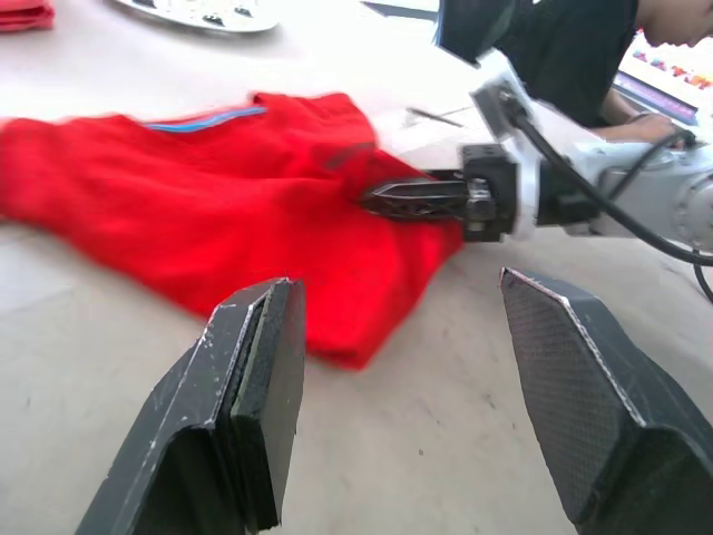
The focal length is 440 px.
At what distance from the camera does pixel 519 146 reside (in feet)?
0.795

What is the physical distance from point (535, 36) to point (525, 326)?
96.8 cm

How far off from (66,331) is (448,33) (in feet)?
2.997

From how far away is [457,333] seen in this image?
239mm

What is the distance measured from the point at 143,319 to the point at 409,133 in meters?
0.317

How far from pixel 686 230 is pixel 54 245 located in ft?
1.080

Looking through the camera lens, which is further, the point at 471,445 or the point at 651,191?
the point at 651,191

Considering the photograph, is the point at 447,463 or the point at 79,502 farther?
the point at 447,463

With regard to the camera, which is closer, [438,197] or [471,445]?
[471,445]

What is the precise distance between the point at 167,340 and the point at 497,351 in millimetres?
165

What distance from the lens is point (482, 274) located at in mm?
288

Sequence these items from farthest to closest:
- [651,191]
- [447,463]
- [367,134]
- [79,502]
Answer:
1. [367,134]
2. [651,191]
3. [447,463]
4. [79,502]

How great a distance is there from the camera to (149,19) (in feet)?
1.462

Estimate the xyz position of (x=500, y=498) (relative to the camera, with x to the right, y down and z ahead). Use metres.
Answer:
(0.058, 0.093, 0.174)

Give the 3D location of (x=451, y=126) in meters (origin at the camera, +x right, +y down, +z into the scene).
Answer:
(0.102, -0.150, 0.473)

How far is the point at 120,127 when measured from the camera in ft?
0.822

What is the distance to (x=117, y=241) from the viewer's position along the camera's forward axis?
198 millimetres

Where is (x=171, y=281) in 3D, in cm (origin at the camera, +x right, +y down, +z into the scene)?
(-8.3, 0.7, 19.6)

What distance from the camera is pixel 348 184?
266 mm

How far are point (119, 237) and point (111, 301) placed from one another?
30mm

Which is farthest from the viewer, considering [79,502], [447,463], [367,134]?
[367,134]

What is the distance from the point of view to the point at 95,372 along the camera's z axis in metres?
0.164

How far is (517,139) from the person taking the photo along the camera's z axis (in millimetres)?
241
